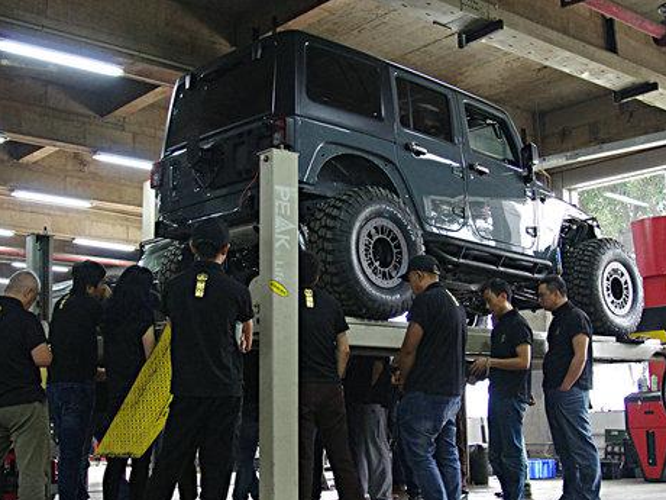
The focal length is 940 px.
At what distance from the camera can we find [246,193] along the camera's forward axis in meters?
5.87

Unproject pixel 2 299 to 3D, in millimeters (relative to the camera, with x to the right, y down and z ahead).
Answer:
(-1963, 292, 5722)

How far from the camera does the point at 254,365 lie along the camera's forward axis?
6.46m

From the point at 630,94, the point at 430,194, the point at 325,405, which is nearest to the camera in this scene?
the point at 325,405

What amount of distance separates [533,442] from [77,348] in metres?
9.85

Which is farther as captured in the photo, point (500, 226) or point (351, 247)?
point (500, 226)

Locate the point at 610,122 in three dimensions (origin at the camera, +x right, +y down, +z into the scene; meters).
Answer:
(3.86, -1.77, 12.97)

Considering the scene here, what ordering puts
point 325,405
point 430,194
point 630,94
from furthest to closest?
point 630,94
point 430,194
point 325,405

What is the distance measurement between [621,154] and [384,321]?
8933 millimetres

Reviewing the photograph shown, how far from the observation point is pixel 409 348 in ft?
19.0

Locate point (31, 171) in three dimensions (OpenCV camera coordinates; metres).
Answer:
(-4.42, -1.15, 14.10)

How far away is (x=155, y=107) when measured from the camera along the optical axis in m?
12.7

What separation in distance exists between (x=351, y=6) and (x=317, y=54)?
3.76 metres

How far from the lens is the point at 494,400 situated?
6823mm

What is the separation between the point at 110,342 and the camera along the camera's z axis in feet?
20.2

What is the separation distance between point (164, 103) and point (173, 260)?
644 centimetres

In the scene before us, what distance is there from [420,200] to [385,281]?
816 millimetres

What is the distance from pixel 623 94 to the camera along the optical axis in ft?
34.4

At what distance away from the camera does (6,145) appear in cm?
1386

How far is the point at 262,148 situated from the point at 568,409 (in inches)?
115

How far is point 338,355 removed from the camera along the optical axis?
5586 millimetres

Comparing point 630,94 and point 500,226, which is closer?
point 500,226

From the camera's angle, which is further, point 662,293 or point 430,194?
point 662,293
